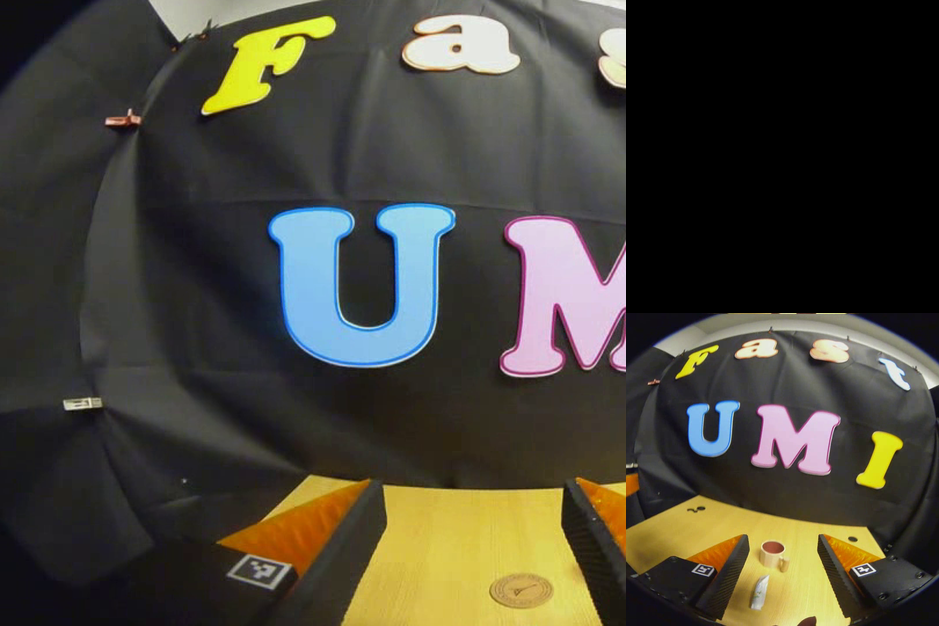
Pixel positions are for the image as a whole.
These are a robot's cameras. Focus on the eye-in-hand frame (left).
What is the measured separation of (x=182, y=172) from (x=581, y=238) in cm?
83.6

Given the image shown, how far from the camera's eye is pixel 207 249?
735 mm

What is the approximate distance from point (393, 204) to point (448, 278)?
169 millimetres

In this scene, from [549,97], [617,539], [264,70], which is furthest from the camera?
[264,70]

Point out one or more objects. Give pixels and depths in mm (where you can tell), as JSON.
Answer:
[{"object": "wooden desktop", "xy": [444, 614]}, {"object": "round brown coaster", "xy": [520, 591], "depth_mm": 316}]

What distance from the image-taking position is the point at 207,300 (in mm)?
745

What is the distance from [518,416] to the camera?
1.890ft

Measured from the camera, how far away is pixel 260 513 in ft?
2.41

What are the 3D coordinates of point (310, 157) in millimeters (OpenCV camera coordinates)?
(-30, -321, 644)

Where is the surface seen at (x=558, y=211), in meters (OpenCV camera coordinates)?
(0.384, -0.200, 0.488)

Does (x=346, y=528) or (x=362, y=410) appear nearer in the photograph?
(x=346, y=528)

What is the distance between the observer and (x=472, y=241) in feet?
1.80

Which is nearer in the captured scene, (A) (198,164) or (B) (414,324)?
(B) (414,324)

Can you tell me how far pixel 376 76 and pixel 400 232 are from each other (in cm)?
38.1

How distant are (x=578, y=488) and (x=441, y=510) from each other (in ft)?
2.02

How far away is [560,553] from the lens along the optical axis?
1.221 feet

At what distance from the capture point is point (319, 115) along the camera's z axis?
63.7cm

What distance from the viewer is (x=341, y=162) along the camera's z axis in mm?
621
